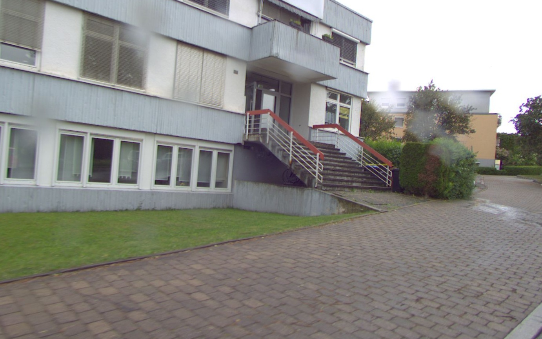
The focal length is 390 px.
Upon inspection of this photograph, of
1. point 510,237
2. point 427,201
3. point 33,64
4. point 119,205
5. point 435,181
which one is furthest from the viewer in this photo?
point 435,181

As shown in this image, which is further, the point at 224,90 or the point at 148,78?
the point at 224,90

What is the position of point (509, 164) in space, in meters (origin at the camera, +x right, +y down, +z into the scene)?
(27.58, -0.58, 48.30)

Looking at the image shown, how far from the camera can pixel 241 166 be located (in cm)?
1550

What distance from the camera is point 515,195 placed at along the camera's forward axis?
1885 centimetres

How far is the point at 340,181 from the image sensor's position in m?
13.4

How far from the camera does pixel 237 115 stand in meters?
15.0

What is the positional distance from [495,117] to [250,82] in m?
45.3

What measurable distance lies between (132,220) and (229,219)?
232 cm

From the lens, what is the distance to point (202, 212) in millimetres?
11602

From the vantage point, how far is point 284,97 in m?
19.5

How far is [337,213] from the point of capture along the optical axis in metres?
10.4

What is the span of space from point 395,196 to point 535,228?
4.42 m

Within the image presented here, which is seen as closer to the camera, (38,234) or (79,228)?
(38,234)

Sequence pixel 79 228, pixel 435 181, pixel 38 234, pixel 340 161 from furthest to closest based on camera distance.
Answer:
pixel 340 161, pixel 435 181, pixel 79 228, pixel 38 234

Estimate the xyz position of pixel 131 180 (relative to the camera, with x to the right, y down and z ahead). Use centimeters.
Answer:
(-500, 38, 1360)

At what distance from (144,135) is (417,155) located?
9.71m

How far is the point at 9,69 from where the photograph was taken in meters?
9.67

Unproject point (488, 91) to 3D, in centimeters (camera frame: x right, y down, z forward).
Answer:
(2753, -954, 5233)

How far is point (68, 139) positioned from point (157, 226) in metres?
5.23

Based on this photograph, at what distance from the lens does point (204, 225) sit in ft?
28.1

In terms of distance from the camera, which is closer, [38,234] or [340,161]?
[38,234]

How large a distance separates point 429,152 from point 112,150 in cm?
1086
